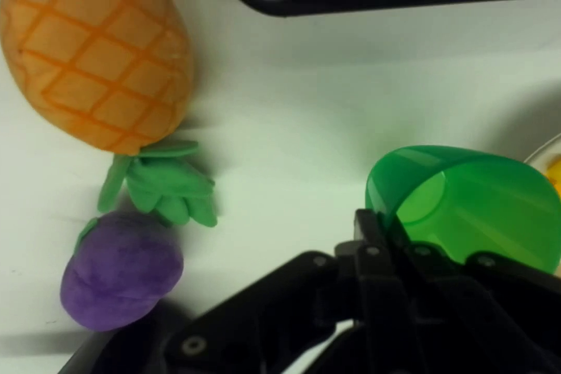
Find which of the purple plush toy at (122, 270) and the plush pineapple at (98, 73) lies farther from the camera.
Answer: purple plush toy
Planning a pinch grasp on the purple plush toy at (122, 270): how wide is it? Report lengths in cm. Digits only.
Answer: 8.1
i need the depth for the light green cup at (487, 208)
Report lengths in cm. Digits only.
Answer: 19.4
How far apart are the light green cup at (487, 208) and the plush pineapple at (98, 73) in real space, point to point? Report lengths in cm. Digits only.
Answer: 19.8
